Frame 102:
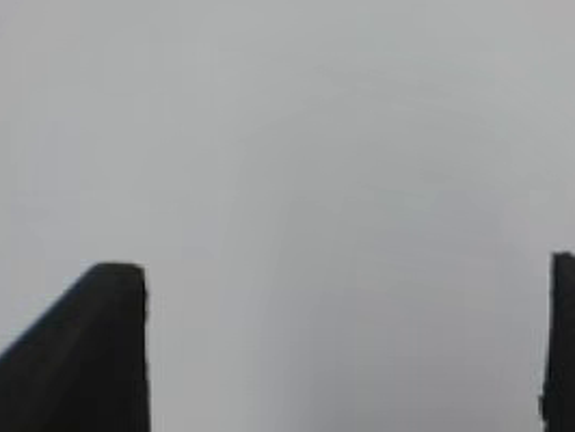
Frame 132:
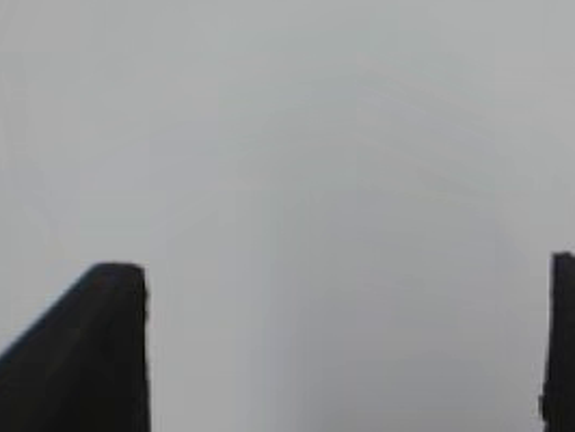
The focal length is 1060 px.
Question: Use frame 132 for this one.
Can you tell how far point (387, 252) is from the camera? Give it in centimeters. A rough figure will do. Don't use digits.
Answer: thirty-nine centimetres

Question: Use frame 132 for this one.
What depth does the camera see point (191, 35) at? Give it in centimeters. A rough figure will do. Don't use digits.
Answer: forty-five centimetres

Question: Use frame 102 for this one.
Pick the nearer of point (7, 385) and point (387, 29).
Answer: point (7, 385)

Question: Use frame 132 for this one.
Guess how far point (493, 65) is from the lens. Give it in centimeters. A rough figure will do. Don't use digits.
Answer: forty-three centimetres

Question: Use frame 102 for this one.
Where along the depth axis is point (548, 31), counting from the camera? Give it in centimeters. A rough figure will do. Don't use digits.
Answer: forty-four centimetres

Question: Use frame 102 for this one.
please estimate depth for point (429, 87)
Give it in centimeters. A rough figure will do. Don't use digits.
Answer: forty-three centimetres

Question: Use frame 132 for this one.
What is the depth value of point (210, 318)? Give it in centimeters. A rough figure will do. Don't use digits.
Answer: thirty-eight centimetres

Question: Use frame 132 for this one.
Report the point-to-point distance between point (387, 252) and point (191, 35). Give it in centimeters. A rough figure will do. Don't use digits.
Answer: thirteen centimetres

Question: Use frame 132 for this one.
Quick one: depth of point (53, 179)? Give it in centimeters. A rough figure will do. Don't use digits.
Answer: forty-two centimetres

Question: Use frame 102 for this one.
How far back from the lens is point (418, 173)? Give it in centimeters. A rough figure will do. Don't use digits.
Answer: forty-one centimetres

